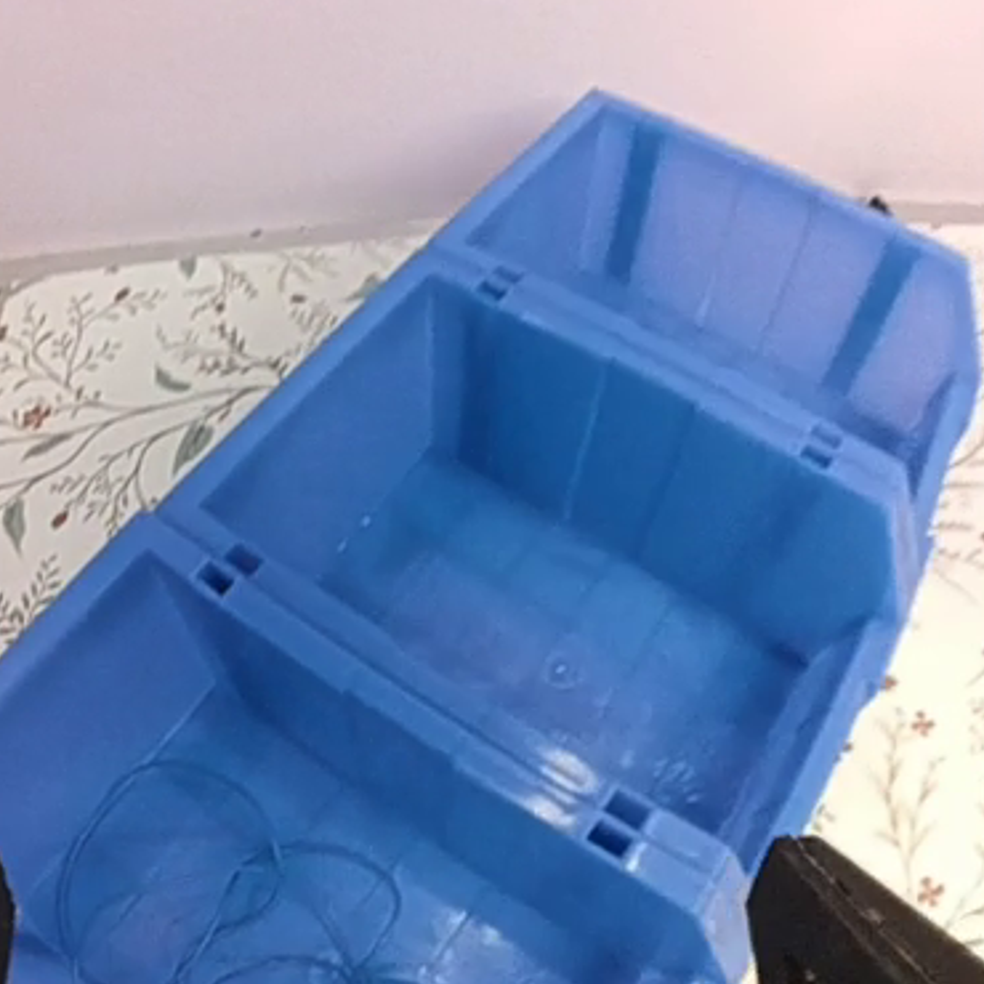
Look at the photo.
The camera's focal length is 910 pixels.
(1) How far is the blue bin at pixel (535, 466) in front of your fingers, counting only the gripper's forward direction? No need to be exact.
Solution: approximately 284mm
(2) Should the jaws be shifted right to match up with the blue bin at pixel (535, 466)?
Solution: yes
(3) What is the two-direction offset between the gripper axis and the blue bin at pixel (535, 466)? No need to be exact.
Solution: 67mm right, then 91mm down
